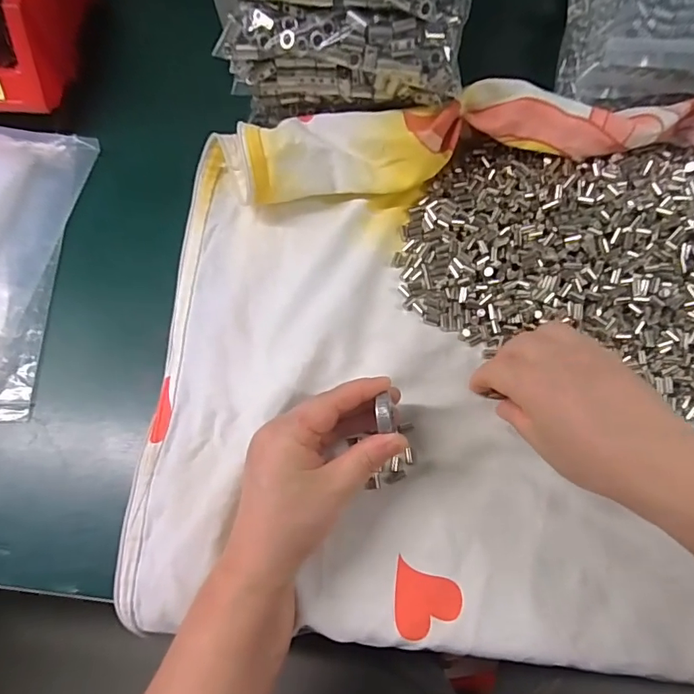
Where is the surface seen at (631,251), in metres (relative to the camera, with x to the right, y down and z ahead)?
(0.196, -0.063, 0.346)

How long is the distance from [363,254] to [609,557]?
268 millimetres

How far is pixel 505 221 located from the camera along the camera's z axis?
370 millimetres

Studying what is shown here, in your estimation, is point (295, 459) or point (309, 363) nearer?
point (295, 459)

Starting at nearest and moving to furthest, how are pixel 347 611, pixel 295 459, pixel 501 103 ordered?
pixel 295 459
pixel 347 611
pixel 501 103

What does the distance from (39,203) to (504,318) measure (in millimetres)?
376

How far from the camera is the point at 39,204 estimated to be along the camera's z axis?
0.41 meters

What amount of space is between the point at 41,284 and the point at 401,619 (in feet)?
1.17

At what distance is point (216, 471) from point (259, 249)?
17.1 centimetres

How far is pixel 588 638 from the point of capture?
0.911ft

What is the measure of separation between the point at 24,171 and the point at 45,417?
0.21 meters

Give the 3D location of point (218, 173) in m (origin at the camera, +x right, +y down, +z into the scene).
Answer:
(-0.104, -0.136, 0.410)

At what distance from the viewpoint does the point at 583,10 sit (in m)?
0.41

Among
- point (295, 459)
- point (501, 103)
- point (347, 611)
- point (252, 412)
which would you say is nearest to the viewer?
point (295, 459)

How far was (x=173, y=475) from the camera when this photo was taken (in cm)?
31.7

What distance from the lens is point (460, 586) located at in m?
0.29

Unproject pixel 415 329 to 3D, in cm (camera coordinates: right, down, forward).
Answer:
(4.9, -1.0, 36.0)

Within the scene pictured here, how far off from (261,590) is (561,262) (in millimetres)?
290

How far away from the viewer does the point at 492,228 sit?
14.61 inches

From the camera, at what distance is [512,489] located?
313mm

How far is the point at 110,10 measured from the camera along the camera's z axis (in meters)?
0.48

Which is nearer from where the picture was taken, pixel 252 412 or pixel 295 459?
pixel 295 459

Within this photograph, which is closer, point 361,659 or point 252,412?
point 252,412
